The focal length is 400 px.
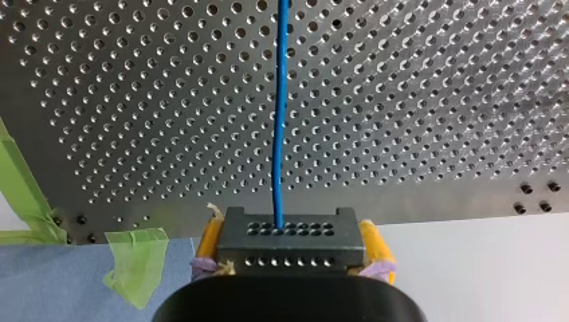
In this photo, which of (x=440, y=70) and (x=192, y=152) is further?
(x=192, y=152)

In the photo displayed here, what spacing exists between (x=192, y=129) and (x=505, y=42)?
0.29 metres

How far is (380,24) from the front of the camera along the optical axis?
338 mm

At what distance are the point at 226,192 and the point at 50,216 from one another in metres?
0.20

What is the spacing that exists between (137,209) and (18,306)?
28.9 cm

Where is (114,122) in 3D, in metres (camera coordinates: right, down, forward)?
(-0.165, -0.048, 0.389)

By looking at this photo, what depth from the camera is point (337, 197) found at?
1.488ft

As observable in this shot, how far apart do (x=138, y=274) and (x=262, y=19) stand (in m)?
0.33

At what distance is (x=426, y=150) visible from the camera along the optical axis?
1.367 feet

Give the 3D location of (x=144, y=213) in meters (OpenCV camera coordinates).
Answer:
(-0.162, 0.048, 0.462)

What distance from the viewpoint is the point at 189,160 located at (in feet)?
1.37

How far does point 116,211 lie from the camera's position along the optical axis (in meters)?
0.46

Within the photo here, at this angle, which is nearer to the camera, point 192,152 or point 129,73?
point 129,73

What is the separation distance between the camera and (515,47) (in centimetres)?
35.2

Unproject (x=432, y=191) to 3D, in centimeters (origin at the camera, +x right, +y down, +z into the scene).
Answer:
(16.3, 2.1, 45.0)

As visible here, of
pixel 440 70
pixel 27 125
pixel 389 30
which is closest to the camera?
pixel 389 30

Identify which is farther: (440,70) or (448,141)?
(448,141)

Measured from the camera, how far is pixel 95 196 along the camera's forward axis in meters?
0.45

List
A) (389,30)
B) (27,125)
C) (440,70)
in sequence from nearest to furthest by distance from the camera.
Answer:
(389,30) → (440,70) → (27,125)

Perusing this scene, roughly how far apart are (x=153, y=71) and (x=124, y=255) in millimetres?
250

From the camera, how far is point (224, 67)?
35.8cm

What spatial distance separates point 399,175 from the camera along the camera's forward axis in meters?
0.43

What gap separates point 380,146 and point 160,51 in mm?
228
